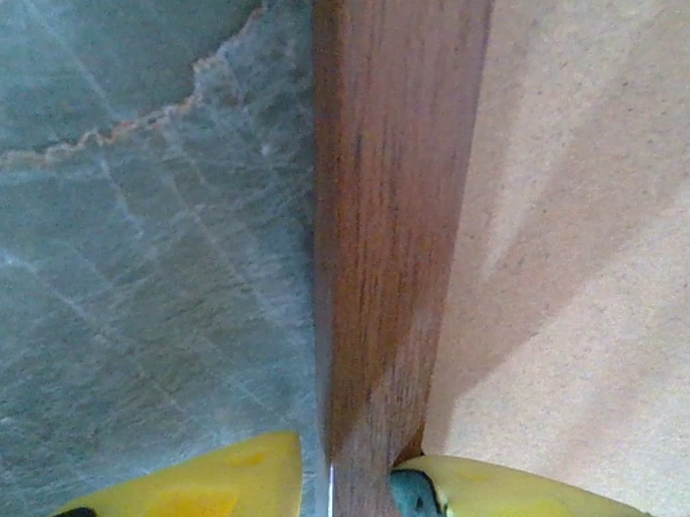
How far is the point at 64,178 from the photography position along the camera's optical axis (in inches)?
2.56

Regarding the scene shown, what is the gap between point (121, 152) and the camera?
0.07 meters

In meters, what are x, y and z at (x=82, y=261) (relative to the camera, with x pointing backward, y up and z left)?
(-0.071, 0.000, 0.035)

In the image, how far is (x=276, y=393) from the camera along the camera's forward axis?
0.303 feet

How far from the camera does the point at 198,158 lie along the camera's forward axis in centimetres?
6.7

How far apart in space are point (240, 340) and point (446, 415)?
4.2 centimetres

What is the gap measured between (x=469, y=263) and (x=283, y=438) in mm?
44

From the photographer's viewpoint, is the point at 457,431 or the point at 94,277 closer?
the point at 94,277

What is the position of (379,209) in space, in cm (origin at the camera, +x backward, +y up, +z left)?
(-6.1, 0.6, -0.4)

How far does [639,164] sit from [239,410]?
0.246ft

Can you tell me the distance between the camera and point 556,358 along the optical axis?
94 millimetres

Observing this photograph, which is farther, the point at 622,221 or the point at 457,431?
the point at 457,431

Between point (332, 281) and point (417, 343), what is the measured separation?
16 millimetres

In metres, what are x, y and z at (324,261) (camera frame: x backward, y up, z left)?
(-0.070, 0.000, 0.003)

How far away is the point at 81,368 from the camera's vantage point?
8.1cm

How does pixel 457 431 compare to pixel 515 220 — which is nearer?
pixel 515 220

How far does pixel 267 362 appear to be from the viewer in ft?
0.29

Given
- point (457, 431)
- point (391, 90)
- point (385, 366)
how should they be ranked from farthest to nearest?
point (457, 431)
point (385, 366)
point (391, 90)

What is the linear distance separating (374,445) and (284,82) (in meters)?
0.06

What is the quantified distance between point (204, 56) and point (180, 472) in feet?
0.19

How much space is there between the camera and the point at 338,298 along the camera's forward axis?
0.219 feet

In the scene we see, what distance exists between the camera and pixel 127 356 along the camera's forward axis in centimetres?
8.1

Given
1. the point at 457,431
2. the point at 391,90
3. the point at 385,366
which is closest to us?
the point at 391,90
